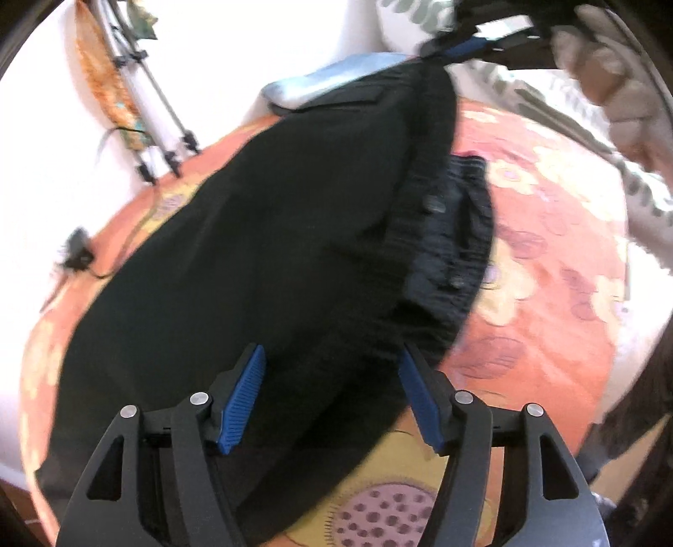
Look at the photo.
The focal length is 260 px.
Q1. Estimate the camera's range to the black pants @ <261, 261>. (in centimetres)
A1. It's 13.9 centimeters away.

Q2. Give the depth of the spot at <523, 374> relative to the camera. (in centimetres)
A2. I'd estimate 10.5 centimeters.

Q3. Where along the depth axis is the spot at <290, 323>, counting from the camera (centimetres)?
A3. The camera is 12.3 centimeters from the spot at <290, 323>.

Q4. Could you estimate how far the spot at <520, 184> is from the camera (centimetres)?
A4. Maybe 19.2 centimeters.

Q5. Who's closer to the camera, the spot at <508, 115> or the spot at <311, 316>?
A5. That's the spot at <311, 316>.

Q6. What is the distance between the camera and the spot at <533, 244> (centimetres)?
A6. Its depth is about 15.1 centimeters.

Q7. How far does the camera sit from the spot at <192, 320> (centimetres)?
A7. 13.3 centimeters or so.

